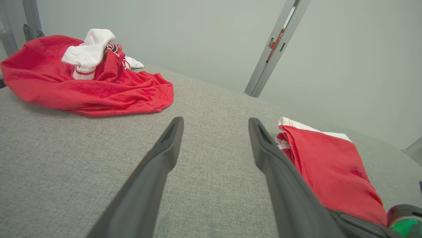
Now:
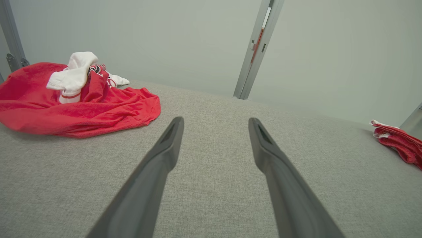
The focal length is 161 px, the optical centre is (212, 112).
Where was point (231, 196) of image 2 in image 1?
[239, 197]
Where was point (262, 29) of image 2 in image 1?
[283, 28]
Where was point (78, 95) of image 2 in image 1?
[93, 72]
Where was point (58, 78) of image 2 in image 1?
[74, 53]
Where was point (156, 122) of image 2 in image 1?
[168, 110]
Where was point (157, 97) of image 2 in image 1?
[171, 84]
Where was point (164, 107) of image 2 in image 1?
[176, 96]
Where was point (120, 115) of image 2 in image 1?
[133, 98]
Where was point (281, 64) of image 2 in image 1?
[298, 66]
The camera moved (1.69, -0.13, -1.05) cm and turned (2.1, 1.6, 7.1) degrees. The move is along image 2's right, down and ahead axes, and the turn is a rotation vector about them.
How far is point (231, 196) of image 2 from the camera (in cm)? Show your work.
Same point in image 1: (239, 197)
Lens distortion: small
Corrected for the turn = (239, 197) rotated by (-2.1, -1.6, -7.1) degrees = (246, 200)
Shift in x = 246 - 231 = 15 px
Pixels from centre = 246 - 212 = 34 px
Depth = (focal length * move right - pixels from centre * move ahead) / shift = (161 * 1.69 - 34 * (-1.05)) / 15 = (272.09 - (-35.7)) / 15 = 307.79 / 15 = 20.5 cm
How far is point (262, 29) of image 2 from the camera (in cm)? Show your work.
Same point in image 1: (283, 28)
Lens distortion: small
Corrected for the turn = (283, 28) rotated by (-2.1, -1.6, -7.1) degrees = (266, 29)
Shift in x = 266 - 262 = 4 px, too small to triangulate
Depth: about 64.9 cm
